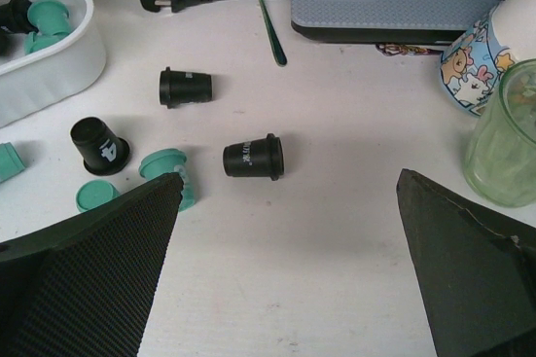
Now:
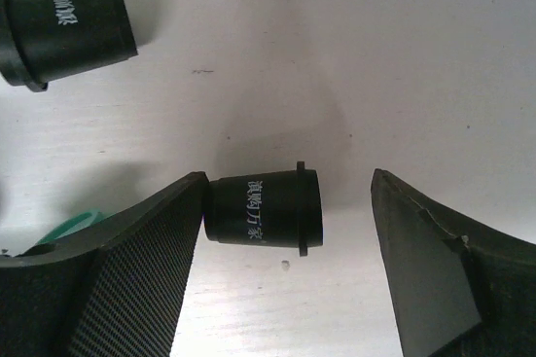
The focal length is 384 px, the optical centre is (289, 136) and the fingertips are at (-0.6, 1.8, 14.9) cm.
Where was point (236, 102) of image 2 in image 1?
[252, 125]
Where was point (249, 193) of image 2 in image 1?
[245, 147]
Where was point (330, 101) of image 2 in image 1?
[300, 127]
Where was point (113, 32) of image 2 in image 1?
[204, 86]
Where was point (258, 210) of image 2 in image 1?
[248, 153]
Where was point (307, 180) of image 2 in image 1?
[274, 142]
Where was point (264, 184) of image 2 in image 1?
[251, 143]
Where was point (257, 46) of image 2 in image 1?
[266, 104]
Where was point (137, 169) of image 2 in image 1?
[199, 148]
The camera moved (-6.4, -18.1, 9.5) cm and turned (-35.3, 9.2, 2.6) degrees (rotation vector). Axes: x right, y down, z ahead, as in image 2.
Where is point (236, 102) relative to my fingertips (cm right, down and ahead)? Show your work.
In image 1: (252, 125)
Lens distortion: small
Corrected for the turn = (252, 125) rotated by (35.3, -9.2, -2.6) degrees = (161, -155)
Shift in y = -155 - 102 = -257 px
Pixels from centre = -155 - 136 = -291 px
Depth = (focal length × move down - pixels from centre × move ahead) / shift = (384 × (-18.1) - (-291) × 9.5) / (-257) = (-6950.4 - (-2764.5)) / (-257) = -4185.9 / (-257) = 16.3 cm
Right of the camera = (x - centre x) × depth / focal length = (236 - 289) × 16.3 / 384 = -2.2 cm
Down from the camera = (y - centre y) × depth / focal length = (102 - 136) × 16.3 / 384 = -1.4 cm
From the fingertips = (right, down, depth) - fingertips = (-2.2, -1.4, 16.3) - (-0.6, 1.8, 14.9) = (-1.6, -3.2, 1.4) cm
Between the fingers? no
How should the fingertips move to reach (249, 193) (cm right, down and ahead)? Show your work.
In image 1: (245, 147)
Lens distortion: small
Corrected for the turn = (245, 147) rotated by (35.3, -9.2, -2.6) degrees = (157, -121)
Shift in y = -121 - 193 = -314 px
Pixels from centre = -121 - 136 = -257 px
Depth = (focal length × move down - pixels from centre × move ahead) / shift = (384 × (-18.1) - (-257) × 9.5) / (-314) = (-6950.4 - (-2441.5)) / (-314) = -4508.9 / (-314) = 14.4 cm
Right of the camera = (x - centre x) × depth / focal length = (249 - 289) × 14.4 / 384 = -1.5 cm
Down from the camera = (y - centre y) × depth / focal length = (193 - 136) × 14.4 / 384 = 2.1 cm
From the fingertips = (right, down, depth) - fingertips = (-1.5, 2.1, 14.4) - (-0.6, 1.8, 14.9) = (-0.9, 0.3, -0.5) cm
Between the fingers? yes
